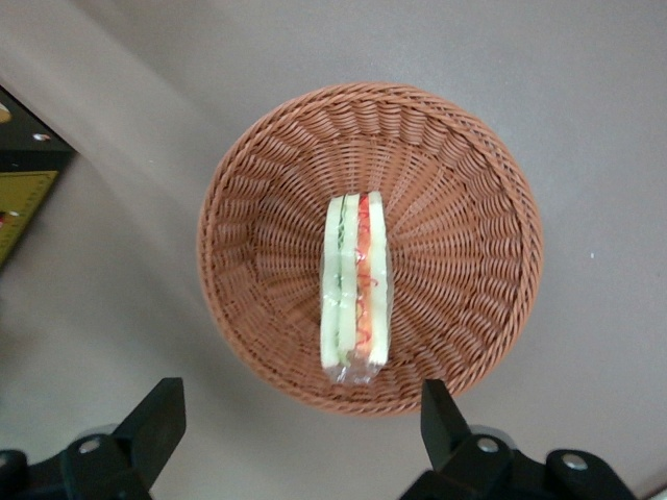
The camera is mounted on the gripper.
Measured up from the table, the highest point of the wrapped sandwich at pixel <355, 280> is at 129 mm.
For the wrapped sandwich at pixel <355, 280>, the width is 54 mm.
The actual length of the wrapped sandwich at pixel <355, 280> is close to 156 mm.
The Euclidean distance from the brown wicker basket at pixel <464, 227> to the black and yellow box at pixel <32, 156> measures 391 mm.
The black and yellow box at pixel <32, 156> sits 358 mm from the camera.
